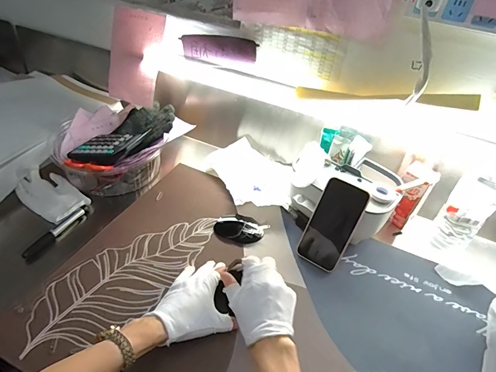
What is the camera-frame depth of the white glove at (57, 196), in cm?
67.8
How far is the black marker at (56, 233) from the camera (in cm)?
61.9
